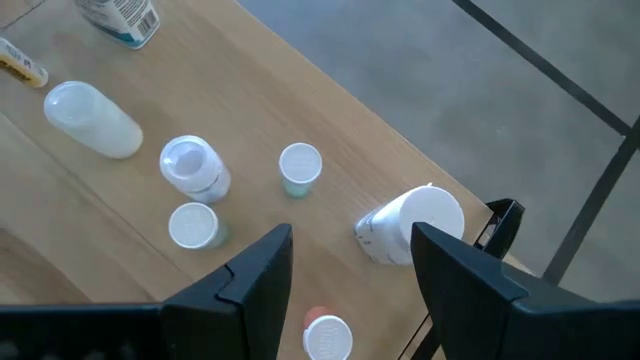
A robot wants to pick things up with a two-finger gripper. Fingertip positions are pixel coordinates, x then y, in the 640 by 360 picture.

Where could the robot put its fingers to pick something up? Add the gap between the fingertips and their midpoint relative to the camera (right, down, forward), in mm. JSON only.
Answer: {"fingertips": [[70, 155], [128, 95]], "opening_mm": 54, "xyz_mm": [-154, -38, 218]}

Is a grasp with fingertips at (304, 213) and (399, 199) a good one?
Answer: No

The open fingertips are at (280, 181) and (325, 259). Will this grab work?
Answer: No

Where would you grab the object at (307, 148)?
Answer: [[264, 167], [330, 182]]

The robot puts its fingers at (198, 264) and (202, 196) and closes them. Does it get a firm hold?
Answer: Yes

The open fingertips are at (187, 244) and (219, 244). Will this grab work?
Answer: No

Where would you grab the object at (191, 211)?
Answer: [[192, 265], [218, 195]]

